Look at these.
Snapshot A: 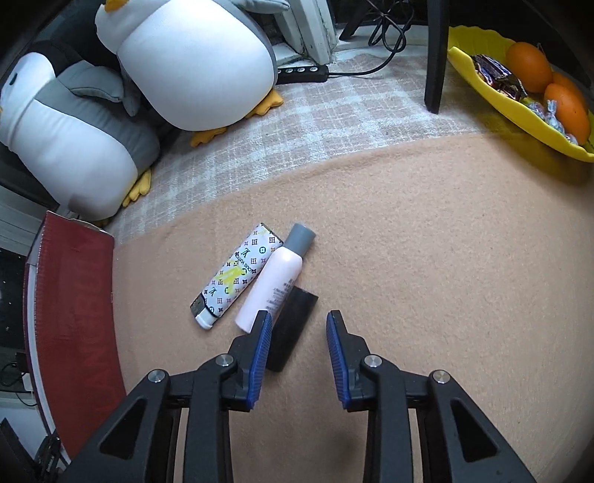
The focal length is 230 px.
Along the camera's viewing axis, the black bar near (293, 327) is 12.2 centimetres out.
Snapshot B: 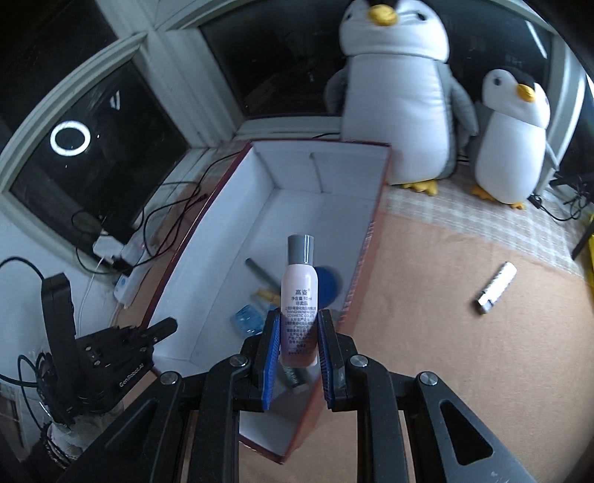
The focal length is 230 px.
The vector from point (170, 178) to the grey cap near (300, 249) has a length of 47.9 centimetres.
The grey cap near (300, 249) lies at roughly 12.2 centimetres from the camera.
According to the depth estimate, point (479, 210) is 25.1 centimetres from the camera.
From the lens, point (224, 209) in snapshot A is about 16.9 centimetres away.
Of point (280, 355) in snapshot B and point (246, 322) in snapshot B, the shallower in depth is point (280, 355) in snapshot B.
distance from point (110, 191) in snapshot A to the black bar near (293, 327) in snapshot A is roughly 24.3 centimetres
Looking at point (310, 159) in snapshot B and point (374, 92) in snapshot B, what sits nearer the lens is point (374, 92) in snapshot B.
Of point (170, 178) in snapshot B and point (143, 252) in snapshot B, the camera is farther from point (170, 178) in snapshot B.
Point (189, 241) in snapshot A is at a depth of 17.2 centimetres.
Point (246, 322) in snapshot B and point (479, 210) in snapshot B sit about 35.8 centimetres from each other.
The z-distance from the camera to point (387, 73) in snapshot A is 16.3 centimetres.
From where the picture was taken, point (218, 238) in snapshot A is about 16.4 centimetres away.
